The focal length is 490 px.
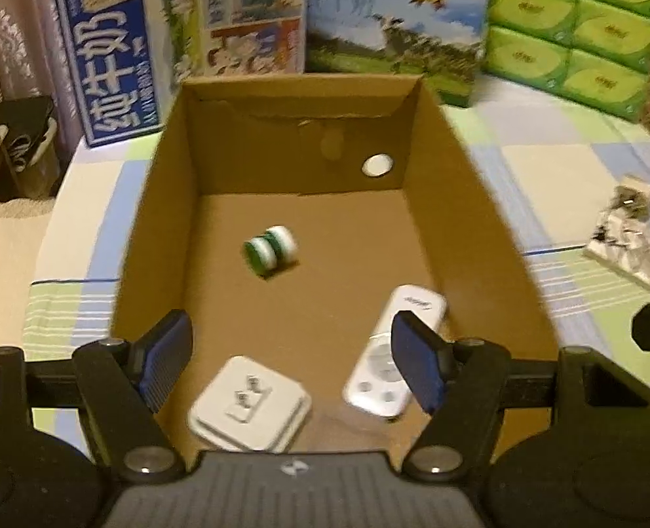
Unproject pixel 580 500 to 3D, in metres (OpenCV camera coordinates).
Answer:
(0.032, 0.031, 0.051)

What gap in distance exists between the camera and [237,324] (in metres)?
0.369

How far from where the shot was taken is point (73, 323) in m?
0.356

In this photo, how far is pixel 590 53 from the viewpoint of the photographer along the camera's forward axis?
58.1 centimetres

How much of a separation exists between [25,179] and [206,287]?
1209 millimetres

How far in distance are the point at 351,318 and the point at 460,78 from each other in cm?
37.4

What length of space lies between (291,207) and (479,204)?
0.207 meters

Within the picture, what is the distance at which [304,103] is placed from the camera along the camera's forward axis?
15.73 inches

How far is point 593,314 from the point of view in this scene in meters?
0.387

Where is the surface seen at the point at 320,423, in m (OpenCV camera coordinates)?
(-0.002, 0.108, 0.318)

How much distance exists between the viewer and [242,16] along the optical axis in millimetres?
477

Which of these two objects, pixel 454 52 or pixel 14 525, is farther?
pixel 454 52

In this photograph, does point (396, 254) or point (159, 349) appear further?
point (396, 254)

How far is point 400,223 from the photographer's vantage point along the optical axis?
0.455 m

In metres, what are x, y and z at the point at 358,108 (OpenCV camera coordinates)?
(0.029, -0.133, 0.406)

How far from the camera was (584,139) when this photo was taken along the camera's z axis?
58.0 cm

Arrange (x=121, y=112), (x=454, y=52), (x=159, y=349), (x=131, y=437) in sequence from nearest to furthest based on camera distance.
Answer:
(x=131, y=437) < (x=159, y=349) < (x=121, y=112) < (x=454, y=52)

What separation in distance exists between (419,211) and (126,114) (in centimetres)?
33.7

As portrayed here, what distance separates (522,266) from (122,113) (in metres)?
0.447

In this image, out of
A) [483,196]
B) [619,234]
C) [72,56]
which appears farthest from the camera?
[619,234]

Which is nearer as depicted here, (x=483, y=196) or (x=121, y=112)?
(x=483, y=196)

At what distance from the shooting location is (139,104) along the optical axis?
499 millimetres

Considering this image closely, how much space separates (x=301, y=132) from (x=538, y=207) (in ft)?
0.859
